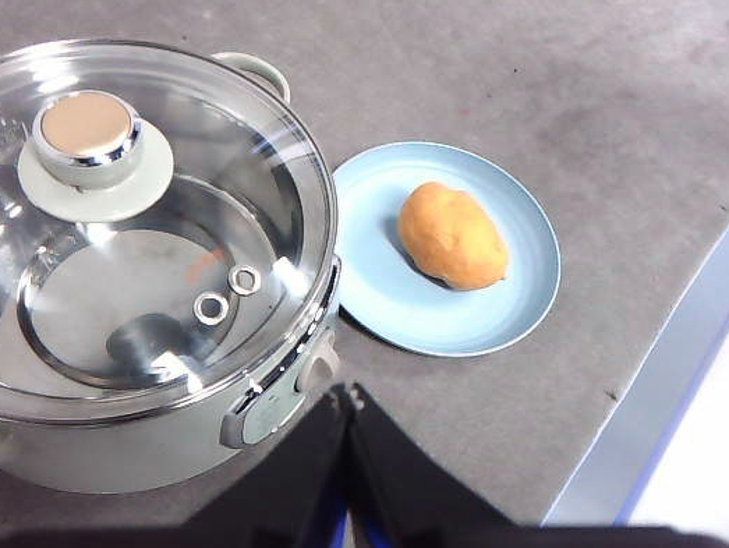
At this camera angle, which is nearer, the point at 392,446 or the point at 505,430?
the point at 392,446

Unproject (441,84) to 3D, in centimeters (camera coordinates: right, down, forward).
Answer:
(7.5, -18.6, 62.5)

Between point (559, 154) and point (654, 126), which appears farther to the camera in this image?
point (654, 126)

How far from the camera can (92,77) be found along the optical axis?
0.381m

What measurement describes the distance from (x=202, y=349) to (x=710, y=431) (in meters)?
0.374

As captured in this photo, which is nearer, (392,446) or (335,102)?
(392,446)

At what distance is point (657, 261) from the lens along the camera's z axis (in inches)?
21.87

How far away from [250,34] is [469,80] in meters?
0.220

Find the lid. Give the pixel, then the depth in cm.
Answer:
[99,221], 29.9 cm

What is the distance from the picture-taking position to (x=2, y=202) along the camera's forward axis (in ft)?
1.231

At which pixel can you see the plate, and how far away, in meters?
(378, 248), 0.509 meters

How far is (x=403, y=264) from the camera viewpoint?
0.505 m

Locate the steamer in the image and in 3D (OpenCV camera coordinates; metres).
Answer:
(287, 400), at (-0.044, 0.072, 0.359)

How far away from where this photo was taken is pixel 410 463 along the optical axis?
0.095m

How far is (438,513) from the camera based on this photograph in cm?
8.1

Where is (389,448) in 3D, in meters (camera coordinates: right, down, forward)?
(0.004, 0.028, 0.100)

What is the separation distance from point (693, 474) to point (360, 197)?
32.2 cm

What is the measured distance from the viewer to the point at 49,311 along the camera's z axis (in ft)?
1.306

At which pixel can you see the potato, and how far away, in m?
(450, 234), 0.467 m

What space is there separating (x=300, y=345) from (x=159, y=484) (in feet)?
0.400

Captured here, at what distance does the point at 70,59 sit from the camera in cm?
37.6
